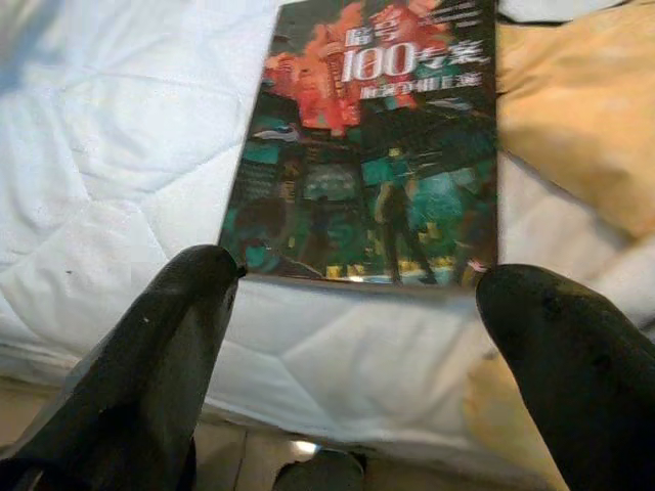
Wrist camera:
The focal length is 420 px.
what is distance of point x=564, y=471 to the camera
[m] Digits only.
0.076
Need depth of point x=200, y=297 from the camera. [m] Digits only.
0.077
Find the depth of point x=379, y=337. [m] Digits only.
0.219
